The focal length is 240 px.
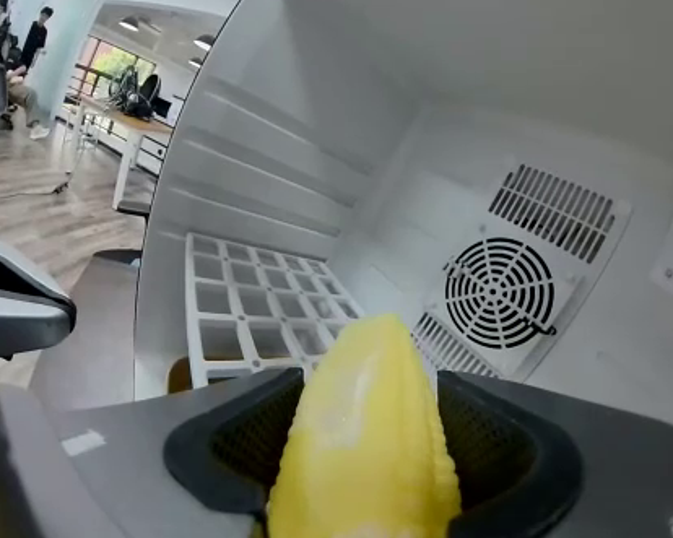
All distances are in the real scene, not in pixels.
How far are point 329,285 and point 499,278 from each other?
0.160m

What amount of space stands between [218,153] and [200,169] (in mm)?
20

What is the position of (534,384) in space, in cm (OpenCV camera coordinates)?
(12.8, 8.2, 12.7)

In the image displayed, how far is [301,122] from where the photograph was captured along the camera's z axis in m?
0.194

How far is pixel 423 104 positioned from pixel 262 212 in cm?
20.1

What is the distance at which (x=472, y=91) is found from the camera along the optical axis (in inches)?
6.16

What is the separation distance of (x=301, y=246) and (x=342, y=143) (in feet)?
0.380

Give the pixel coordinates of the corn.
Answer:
[361, 477]

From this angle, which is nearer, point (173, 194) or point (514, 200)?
point (514, 200)

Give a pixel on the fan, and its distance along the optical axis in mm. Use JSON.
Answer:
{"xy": [504, 288], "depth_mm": 148}

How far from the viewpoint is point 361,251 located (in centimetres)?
27.2

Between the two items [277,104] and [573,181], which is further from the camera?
[277,104]

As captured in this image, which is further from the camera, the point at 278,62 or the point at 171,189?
the point at 171,189

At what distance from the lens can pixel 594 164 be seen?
105 millimetres

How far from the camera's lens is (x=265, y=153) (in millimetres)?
198

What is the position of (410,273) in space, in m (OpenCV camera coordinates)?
(0.068, 0.005, 0.221)

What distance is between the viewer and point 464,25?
0.311 feet

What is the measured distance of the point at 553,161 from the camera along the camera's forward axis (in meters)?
0.128

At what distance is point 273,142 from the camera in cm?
19.5
